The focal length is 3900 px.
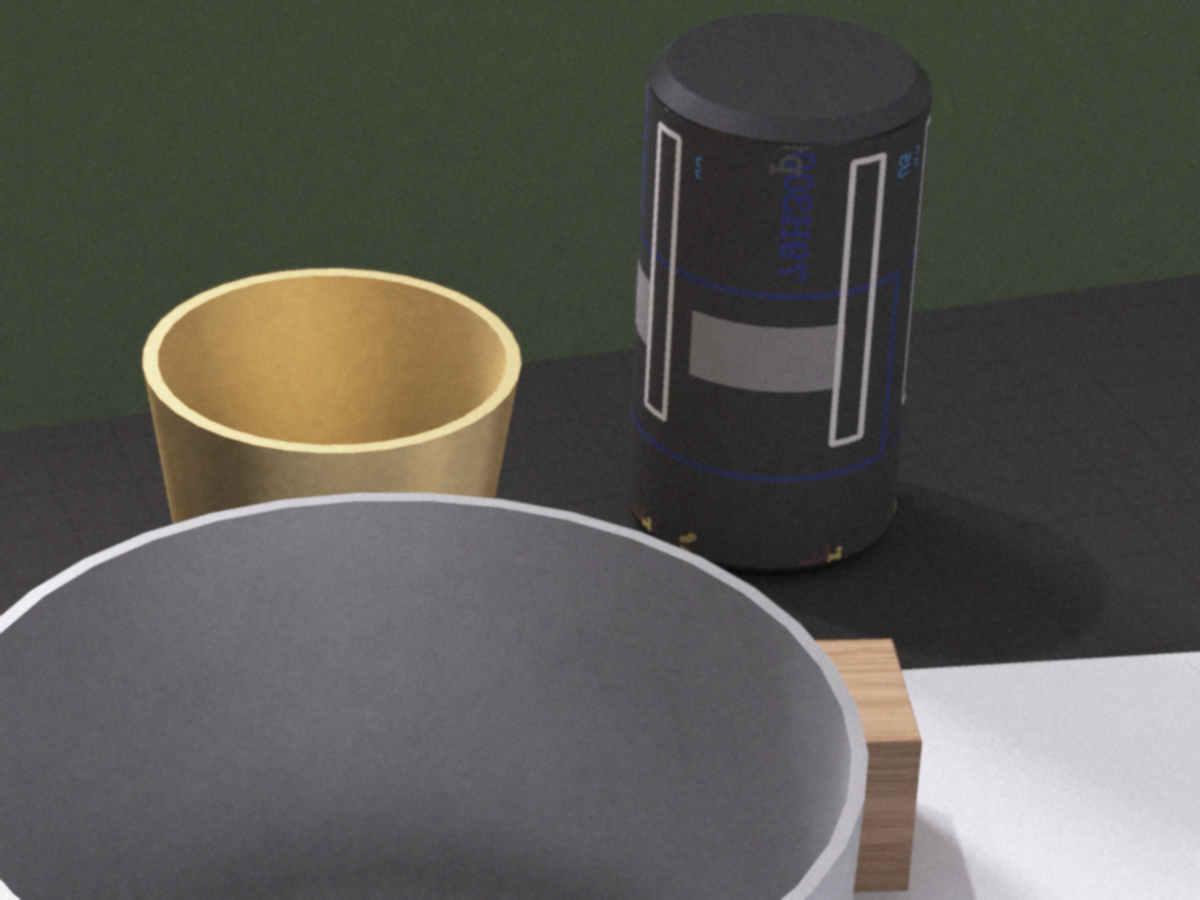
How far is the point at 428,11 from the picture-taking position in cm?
124.3

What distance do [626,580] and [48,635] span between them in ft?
0.376

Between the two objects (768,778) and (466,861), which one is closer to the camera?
(768,778)

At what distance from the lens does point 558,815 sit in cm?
80.9

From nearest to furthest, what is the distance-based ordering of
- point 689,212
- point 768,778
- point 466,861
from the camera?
point 768,778
point 466,861
point 689,212

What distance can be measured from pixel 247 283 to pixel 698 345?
0.109 meters

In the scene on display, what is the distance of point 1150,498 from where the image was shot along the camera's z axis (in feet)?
3.208

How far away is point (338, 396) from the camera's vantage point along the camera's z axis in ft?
2.919

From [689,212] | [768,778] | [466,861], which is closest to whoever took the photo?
[768,778]

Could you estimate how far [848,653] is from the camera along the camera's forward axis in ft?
2.755

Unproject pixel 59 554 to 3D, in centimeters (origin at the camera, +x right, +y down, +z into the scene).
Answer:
(-13.0, 2.5, 93.6)

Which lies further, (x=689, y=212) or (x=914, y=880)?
(x=689, y=212)

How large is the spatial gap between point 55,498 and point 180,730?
183mm

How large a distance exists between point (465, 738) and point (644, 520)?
15.2 centimetres

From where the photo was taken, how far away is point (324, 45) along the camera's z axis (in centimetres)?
123.7

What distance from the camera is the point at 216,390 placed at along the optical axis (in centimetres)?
87.5

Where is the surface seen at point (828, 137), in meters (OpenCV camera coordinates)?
(0.051, -0.070, 0.877)

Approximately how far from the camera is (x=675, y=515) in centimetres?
93.6

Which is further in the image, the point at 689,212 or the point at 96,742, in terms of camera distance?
the point at 689,212

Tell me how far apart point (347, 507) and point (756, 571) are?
179 mm

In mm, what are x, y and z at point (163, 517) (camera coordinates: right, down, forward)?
(-107, 16, 952)

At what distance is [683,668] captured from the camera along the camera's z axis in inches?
30.52

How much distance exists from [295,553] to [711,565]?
85mm
